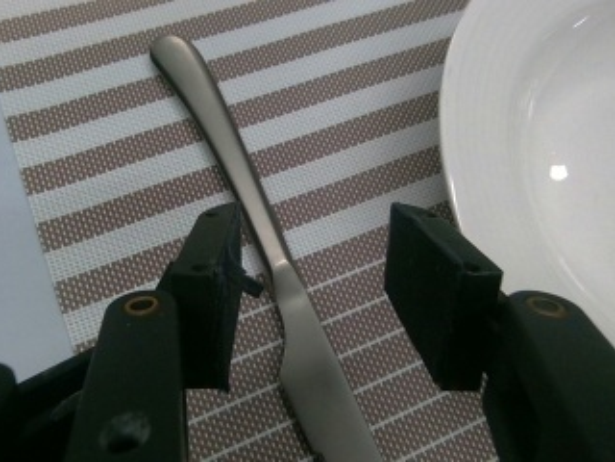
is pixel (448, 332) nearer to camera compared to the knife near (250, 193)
yes
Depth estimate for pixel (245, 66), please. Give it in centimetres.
17.5 centimetres
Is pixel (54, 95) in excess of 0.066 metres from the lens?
yes
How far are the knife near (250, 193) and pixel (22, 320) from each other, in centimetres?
9.2 centimetres
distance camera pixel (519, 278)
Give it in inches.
5.2 inches
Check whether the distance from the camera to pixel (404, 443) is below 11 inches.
yes
